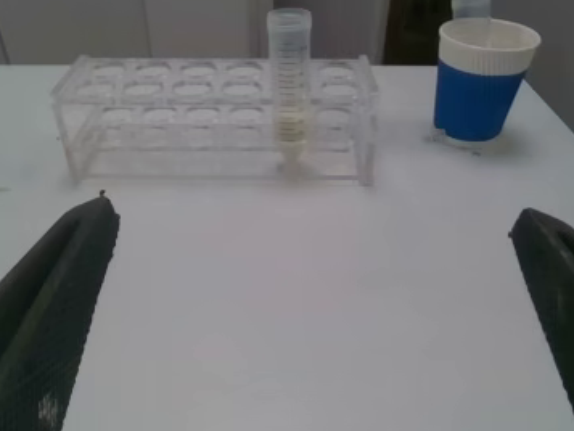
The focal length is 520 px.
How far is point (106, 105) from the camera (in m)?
0.390
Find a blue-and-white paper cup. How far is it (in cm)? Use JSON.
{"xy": [470, 110], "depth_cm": 43.2}
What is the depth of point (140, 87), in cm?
40.9
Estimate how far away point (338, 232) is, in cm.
36.9
